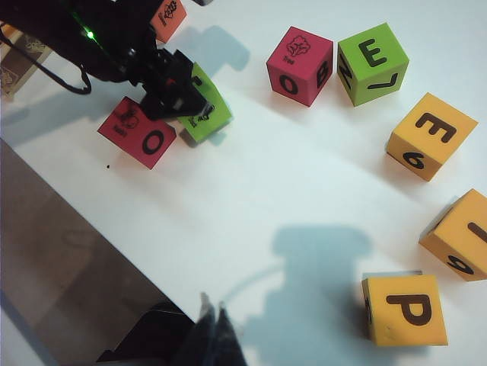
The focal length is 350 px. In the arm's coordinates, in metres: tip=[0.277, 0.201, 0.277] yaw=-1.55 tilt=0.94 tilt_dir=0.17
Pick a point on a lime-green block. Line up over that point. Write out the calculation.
Lime-green block: at (373, 59)
Where the gripper would land: (293, 319)
Error right in the image ≈ 0.088 m
Error up in the image ≈ 0.236 m
Image right, in the arm's axes = (cos(yaw), sin(yaw)) = (cos(-1.55), sin(-1.55)) = (0.021, -1.000)
Image up, in the arm's axes = (-sin(yaw), cos(yaw)) = (1.000, 0.021)
Move = error right × image right + error up × image up = 0.088 × (0.021, -1.000) + 0.236 × (1.000, 0.021) = (0.238, -0.083) m
Goal = tip + move = (0.277, 0.201) + (0.238, -0.083) = (0.515, 0.118) m
Distance to move = √(0.238² + (-0.083)²) = 0.252 m
Lined up already (within 0.02 m)? 0.252 ≥ 0.02, so no
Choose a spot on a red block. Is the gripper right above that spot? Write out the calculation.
Red block: at (300, 65)
Where the gripper would land: (293, 319)
Error right in the image ≈ 0.018 m
Error up in the image ≈ 0.239 m
Image right, in the arm's axes = (cos(yaw), sin(yaw)) = (cos(-1.55), sin(-1.55)) = (0.021, -1.000)
Image up, in the arm's axes = (-sin(yaw), cos(yaw)) = (1.000, 0.021)
Move = error right × image right + error up × image up = 0.018 × (0.021, -1.000) + 0.239 × (1.000, 0.021) = (0.239, -0.013) m
Goal = tip + move = (0.277, 0.201) + (0.239, -0.013) = (0.516, 0.188) m
Distance to move = √(0.239² + (-0.013)²) = 0.239 m
Lined up (within 0.02 m)? 0.239 ≥ 0.02, so no
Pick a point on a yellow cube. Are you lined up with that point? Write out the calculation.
Yellow cube: at (434, 130)
Where the gripper would land: (293, 319)
Error right in the image ≈ 0.130 m
Error up in the image ≈ 0.155 m
Image right, in the arm's axes = (cos(yaw), sin(yaw)) = (cos(-1.55), sin(-1.55)) = (0.021, -1.000)
Image up, in the arm's axes = (-sin(yaw), cos(yaw)) = (1.000, 0.021)
Move = error right × image right + error up × image up = 0.130 × (0.021, -1.000) + 0.155 × (1.000, 0.021) = (0.158, -0.127) m
Goal = tip + move = (0.277, 0.201) + (0.158, -0.127) = (0.435, 0.074) m
Distance to move = √(0.158² + (-0.127)²) = 0.203 m
Lined up (within 0.02 m)? 0.203 ≥ 0.02, so no
